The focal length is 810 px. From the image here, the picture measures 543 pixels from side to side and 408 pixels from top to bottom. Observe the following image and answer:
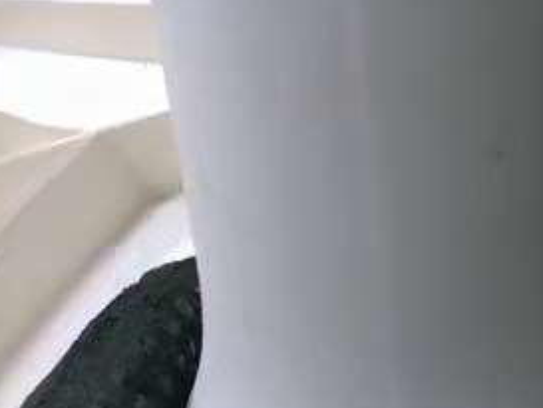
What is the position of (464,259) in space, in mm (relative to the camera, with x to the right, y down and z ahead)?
(13, 4, 52)

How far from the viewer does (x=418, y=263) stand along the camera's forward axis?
5.3 centimetres

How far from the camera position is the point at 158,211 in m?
0.293

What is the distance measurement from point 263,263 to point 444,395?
0.050 ft

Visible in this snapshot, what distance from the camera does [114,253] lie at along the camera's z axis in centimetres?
28.8

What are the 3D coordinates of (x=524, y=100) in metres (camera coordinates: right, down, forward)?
(0.016, -0.007, 0.051)

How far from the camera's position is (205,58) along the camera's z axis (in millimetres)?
58

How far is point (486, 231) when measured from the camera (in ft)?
0.169

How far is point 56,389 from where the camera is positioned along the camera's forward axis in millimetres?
68

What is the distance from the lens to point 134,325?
0.073m

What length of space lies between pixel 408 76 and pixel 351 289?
0.015 m

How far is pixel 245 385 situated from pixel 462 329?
1.7 centimetres

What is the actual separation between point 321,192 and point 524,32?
0.017m

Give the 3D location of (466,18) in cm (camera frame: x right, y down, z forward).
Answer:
(1.3, -1.2, 5.1)

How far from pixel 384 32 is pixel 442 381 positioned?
0.023 metres

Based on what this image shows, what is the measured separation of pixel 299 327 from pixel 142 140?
0.238 m

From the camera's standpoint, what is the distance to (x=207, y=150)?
0.059 m

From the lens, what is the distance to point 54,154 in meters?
0.302
